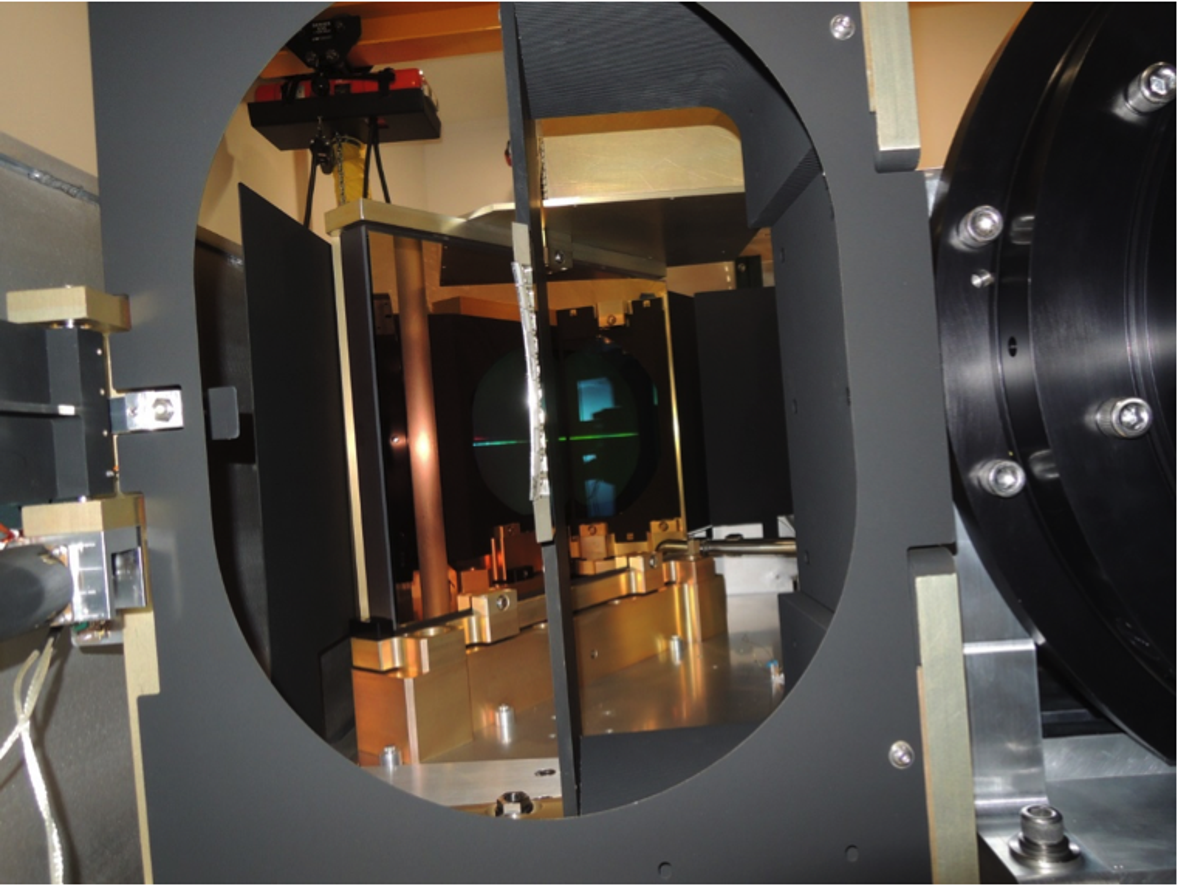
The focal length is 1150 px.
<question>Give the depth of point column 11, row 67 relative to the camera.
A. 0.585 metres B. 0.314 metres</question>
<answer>A</answer>
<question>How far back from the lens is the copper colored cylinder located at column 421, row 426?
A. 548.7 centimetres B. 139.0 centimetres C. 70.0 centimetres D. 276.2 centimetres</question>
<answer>C</answer>
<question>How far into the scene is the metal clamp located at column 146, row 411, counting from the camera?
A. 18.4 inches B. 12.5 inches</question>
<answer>A</answer>
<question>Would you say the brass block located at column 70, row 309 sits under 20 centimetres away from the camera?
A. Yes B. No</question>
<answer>B</answer>
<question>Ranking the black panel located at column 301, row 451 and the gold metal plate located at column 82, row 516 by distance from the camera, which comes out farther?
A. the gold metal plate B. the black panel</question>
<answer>B</answer>
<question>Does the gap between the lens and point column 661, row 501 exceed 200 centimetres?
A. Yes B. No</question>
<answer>B</answer>
